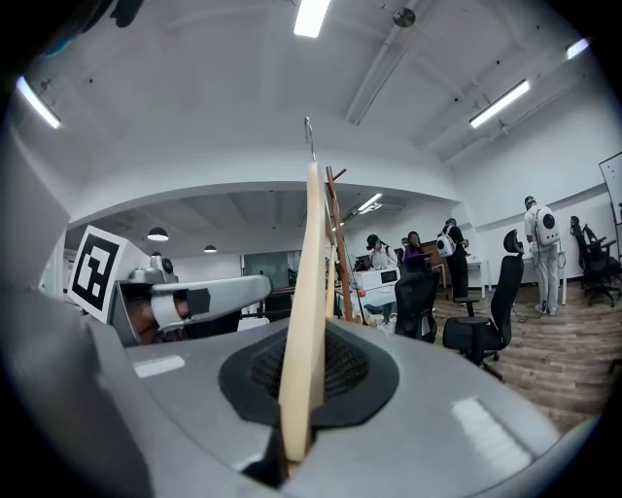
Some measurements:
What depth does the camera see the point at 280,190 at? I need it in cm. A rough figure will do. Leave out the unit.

168

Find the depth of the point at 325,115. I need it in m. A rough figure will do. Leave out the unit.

1.84

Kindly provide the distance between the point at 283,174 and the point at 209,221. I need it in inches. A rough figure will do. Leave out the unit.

216

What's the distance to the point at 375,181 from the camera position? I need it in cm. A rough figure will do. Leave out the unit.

185

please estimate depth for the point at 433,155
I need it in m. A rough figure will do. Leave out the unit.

2.41

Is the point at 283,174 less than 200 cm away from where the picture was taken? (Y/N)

Y

